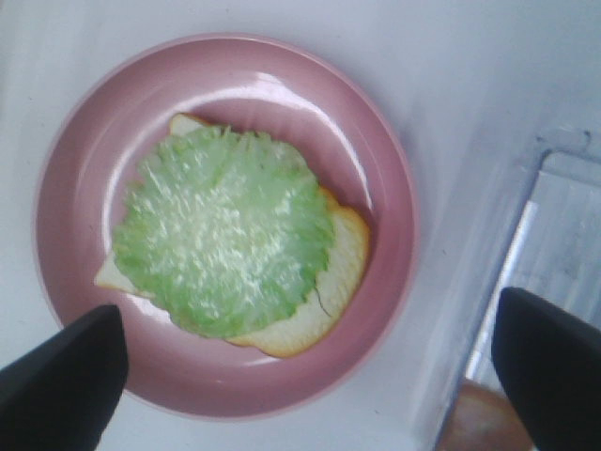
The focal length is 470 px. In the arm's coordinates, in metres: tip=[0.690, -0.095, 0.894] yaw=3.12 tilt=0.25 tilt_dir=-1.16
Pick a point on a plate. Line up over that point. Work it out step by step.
Plate: at (245, 82)
Going straight down, the gripper lands at: (321, 235)
Gap right in the picture ≈ -0.045 m
Gap up in the picture ≈ 0.082 m
Picture right, in the arm's axes = (cos(yaw), sin(yaw)) = (cos(3.12), sin(3.12)) = (-1.000, 0.022)
Picture up, in the arm's axes = (-sin(yaw), cos(yaw)) = (-0.022, -1.000)
Move = gap right · picture right + gap up · picture up = -0.045 · (-1.000, 0.022) + 0.082 · (-0.022, -1.000) = (0.043, -0.083) m
Goal = tip + move = (0.690, -0.095) + (0.043, -0.083) = (0.733, -0.178) m
Length of the move = √(0.043² + (-0.083)²) = 0.093 m
Lined up before the move (within 0.02 m)? 0.093 ≥ 0.02, so no
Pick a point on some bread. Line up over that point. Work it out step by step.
Bread: at (286, 337)
Going straight down, the gripper lands at: (321, 235)
Gap right in the picture ≈ -0.019 m
Gap up in the picture ≈ -0.057 m
Picture right, in the arm's axes = (cos(yaw), sin(yaw)) = (cos(3.12), sin(3.12)) = (-1.000, 0.022)
Picture up, in the arm's axes = (-sin(yaw), cos(yaw)) = (-0.022, -1.000)
Move = gap right · picture right + gap up · picture up = -0.019 · (-1.000, 0.022) + (-0.057) · (-0.022, -1.000) = (0.020, 0.057) m
Goal = tip + move = (0.690, -0.095) + (0.020, 0.057) = (0.710, -0.038) m
Length of the move = √(0.020² + 0.057²) = 0.060 m
Lined up before the move (within 0.02 m)? 0.060 ≥ 0.02, so no
